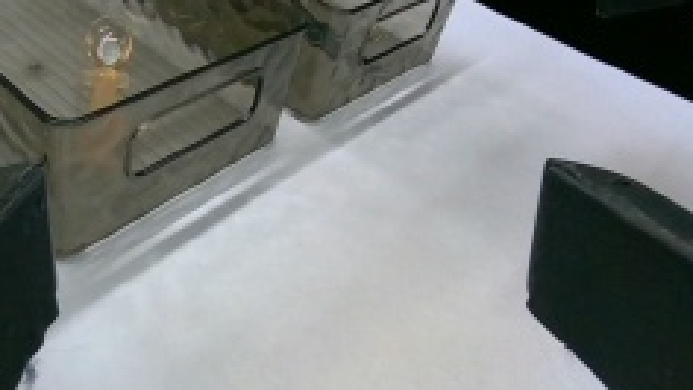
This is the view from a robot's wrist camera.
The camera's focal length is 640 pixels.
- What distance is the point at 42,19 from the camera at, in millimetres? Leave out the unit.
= 384
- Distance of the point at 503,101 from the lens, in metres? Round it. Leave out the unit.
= 0.47
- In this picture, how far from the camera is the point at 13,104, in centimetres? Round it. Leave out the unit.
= 22
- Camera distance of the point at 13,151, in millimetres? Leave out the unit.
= 237
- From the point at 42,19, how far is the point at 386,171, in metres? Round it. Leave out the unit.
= 0.24
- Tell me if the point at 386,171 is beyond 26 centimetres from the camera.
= yep
